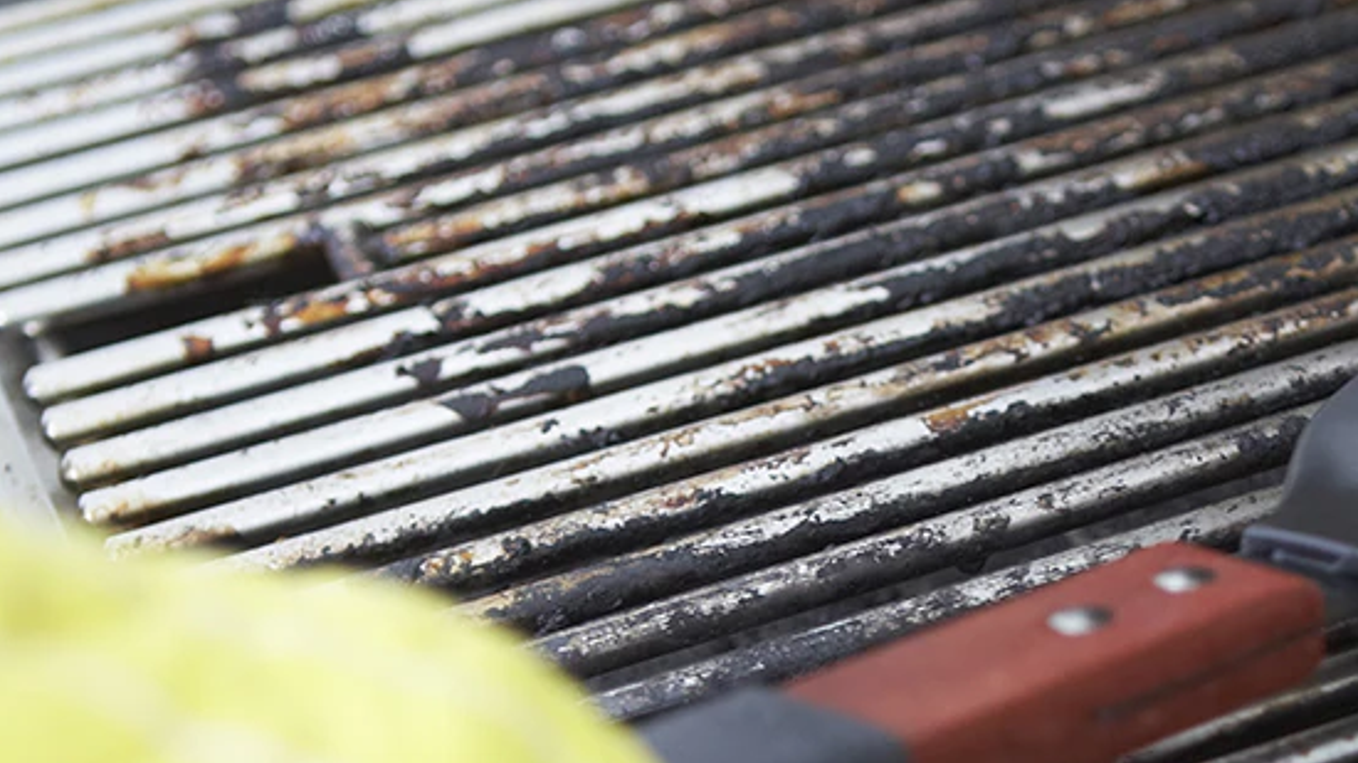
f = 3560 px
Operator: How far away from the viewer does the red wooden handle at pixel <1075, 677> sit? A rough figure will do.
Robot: approx. 69 cm
